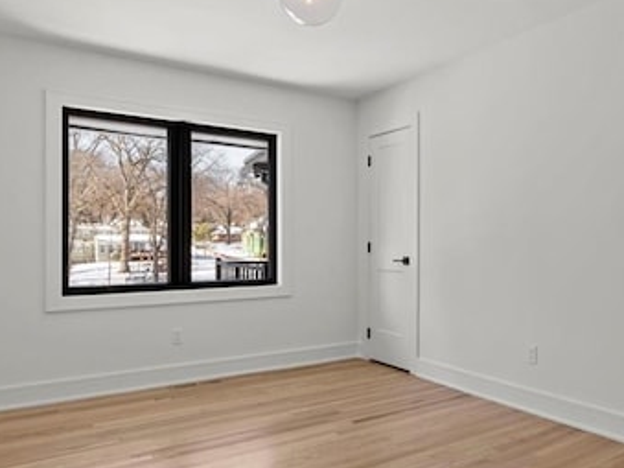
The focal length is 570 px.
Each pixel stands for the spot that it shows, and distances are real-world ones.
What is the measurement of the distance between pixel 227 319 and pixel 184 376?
56 cm

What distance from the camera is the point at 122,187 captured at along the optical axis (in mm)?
4686

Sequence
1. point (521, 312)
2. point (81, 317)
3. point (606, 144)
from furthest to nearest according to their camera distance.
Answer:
1. point (81, 317)
2. point (521, 312)
3. point (606, 144)

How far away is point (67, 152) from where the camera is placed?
4.45 meters

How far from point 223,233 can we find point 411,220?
5.36 feet

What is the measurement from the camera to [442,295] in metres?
4.37

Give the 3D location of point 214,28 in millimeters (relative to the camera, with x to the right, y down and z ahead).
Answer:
(-612, -1332, 3839)

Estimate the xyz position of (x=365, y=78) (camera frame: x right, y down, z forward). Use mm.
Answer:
(465, -1306, 4775)

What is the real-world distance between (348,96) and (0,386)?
3585 millimetres

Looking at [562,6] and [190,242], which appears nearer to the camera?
[562,6]

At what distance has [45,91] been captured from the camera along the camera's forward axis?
4.29 meters

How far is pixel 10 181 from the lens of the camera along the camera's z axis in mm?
4182

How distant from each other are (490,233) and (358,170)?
1.90 m

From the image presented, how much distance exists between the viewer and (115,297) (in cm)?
449

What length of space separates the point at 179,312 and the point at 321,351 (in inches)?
52.9

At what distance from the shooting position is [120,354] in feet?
14.7

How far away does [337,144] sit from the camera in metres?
5.44

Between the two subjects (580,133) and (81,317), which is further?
(81,317)

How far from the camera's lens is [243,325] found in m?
4.96

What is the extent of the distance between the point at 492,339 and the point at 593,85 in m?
1.82

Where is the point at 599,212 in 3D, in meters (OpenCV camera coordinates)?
(1.67, -0.12, 3.11)

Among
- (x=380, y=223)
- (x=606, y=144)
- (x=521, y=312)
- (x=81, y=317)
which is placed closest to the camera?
(x=606, y=144)
